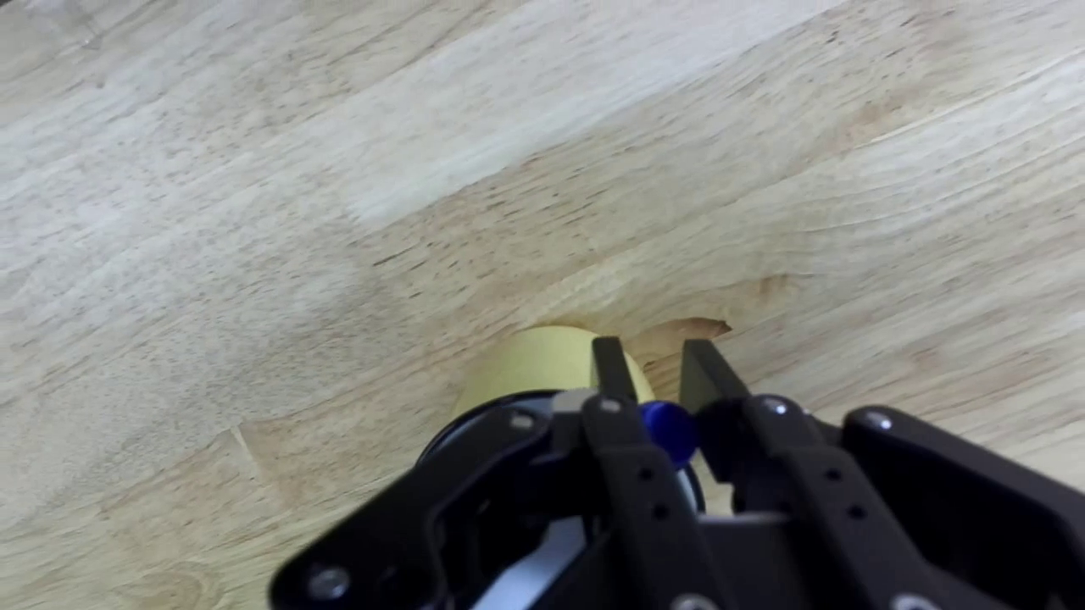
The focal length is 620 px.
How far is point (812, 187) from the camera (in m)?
0.248
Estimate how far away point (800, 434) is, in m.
0.116
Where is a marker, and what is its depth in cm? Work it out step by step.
Position in the image: (670, 432)
Opposite edges: (650, 401), (693, 453)
Size in pixels = √((693 − 650)² + (453 − 401)²) = 67 px
True size ≈ 1.7 cm
Distance = focal length × true size / size in pixels = 620 × 1.7 / 67 = 15.7 cm
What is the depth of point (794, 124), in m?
0.242
